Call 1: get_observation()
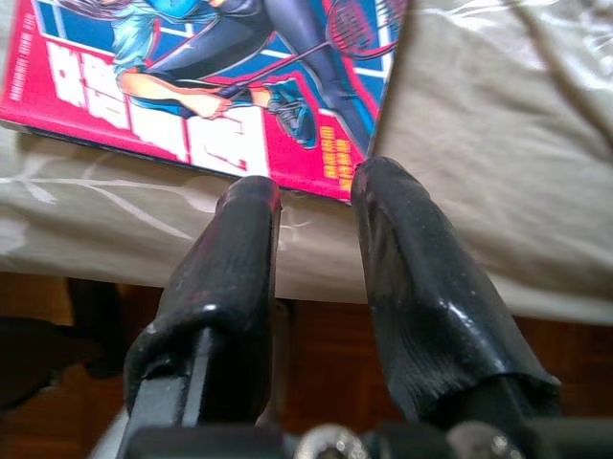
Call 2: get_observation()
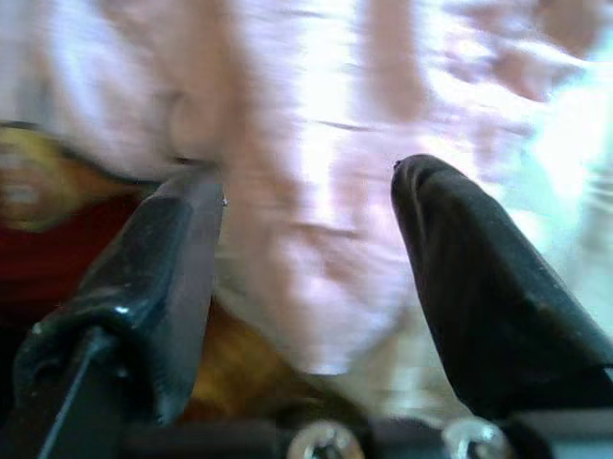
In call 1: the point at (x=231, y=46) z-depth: 21 centimeters
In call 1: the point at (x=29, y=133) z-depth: 22 centimeters
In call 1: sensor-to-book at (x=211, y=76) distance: 21 centimeters
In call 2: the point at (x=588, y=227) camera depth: 21 centimeters
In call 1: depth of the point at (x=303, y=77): 21 centimeters
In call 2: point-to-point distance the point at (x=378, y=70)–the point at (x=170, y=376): 16 centimeters
